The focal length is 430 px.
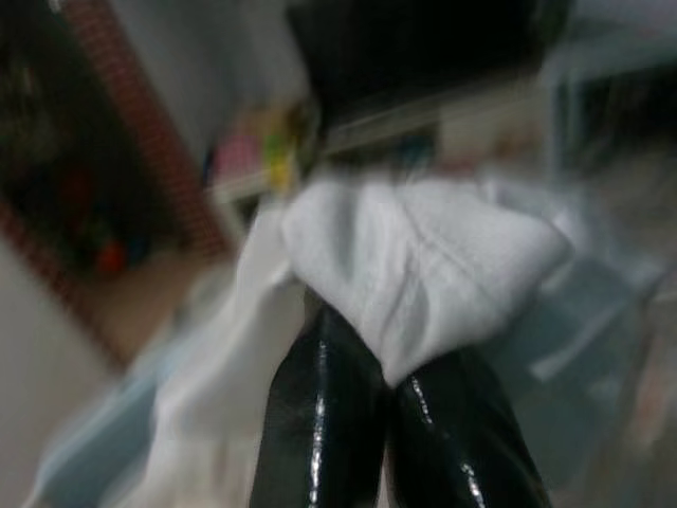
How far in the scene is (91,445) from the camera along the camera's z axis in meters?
0.302

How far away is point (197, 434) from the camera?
11.0cm

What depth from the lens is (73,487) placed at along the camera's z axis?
292mm

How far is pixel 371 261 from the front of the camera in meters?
0.072

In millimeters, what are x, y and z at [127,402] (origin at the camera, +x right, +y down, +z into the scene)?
(-158, 110, 318)

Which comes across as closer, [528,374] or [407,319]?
[407,319]

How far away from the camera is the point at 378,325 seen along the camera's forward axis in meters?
0.064

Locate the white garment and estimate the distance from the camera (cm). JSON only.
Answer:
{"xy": [424, 264], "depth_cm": 6.8}

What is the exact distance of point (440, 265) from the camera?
67 millimetres

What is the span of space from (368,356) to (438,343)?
0.034ft

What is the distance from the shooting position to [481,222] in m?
0.075

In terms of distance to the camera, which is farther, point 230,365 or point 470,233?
point 230,365

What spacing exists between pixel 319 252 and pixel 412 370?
2.6 cm

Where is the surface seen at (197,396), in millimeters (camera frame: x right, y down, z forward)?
(-36, 35, 107)

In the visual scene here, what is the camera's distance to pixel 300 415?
0.057 meters

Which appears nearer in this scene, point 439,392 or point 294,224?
point 439,392
